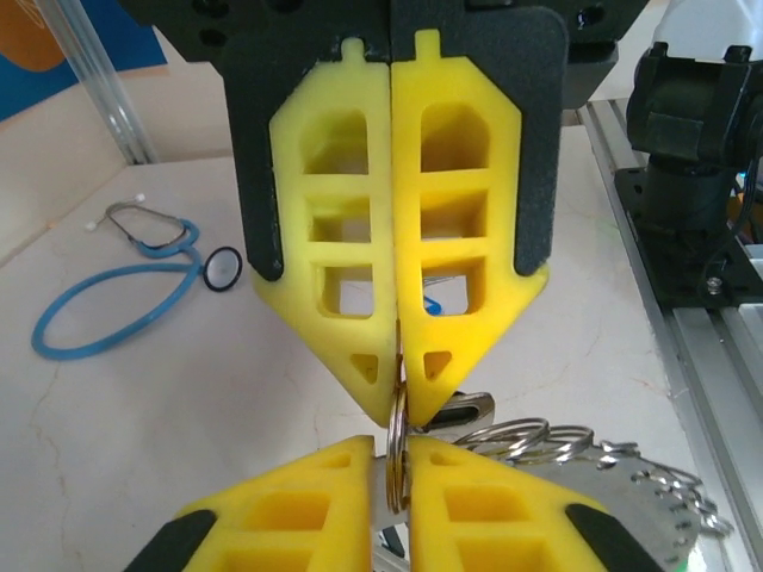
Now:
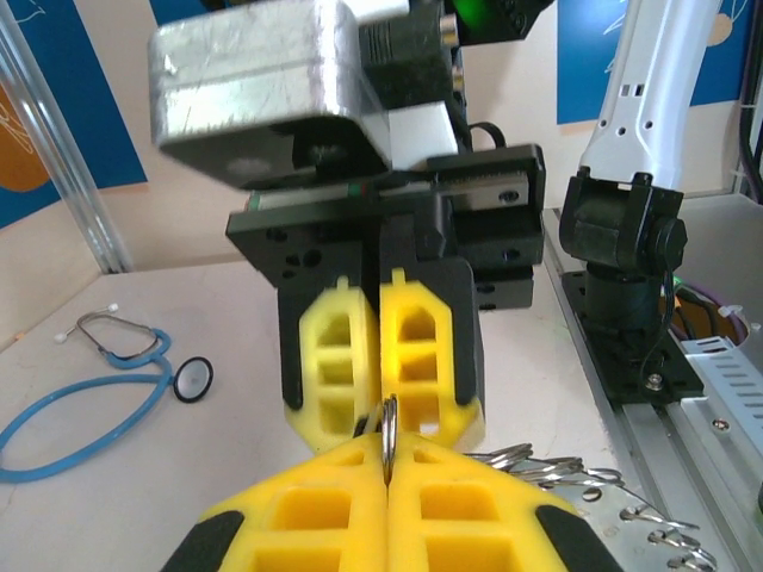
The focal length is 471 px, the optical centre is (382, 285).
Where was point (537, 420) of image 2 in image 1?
[578, 319]
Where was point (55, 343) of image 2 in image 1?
[86, 232]
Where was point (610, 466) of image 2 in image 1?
[655, 368]
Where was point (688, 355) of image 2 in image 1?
[753, 260]
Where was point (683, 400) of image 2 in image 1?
[742, 306]
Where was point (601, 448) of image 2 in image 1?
[646, 351]
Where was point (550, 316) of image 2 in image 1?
[598, 215]
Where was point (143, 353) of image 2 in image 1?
[172, 243]
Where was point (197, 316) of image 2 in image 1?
[224, 207]
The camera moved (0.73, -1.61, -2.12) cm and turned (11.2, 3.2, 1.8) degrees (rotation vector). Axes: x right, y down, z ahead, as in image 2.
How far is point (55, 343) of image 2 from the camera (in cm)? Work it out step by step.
Same point in image 1: (86, 232)
Lens distortion: small
Without the rotation = (86, 232) rotated by (-11.2, -3.2, -1.8) degrees = (48, 334)
Parallax in y = 334 - 343 = -9 px, too small to triangulate
Depth ≈ 60.4 cm
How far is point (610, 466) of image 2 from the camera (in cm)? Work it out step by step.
Same point in image 1: (655, 368)
Lens distortion: small
Without the rotation = (655, 368) rotated by (-11.2, -3.2, -1.8) degrees = (638, 455)
Parallax in x = 638 - 610 = 28 px
Pixels from centre = 638 - 382 = 256 px
Depth = (focal length * move right - pixels from centre * move ahead) / parallax = (471 * 0.73 - 256 * (-2.12)) / 28 = (343.83 - (-542.72)) / 28 = 886.55 / 28 = 31.7 cm
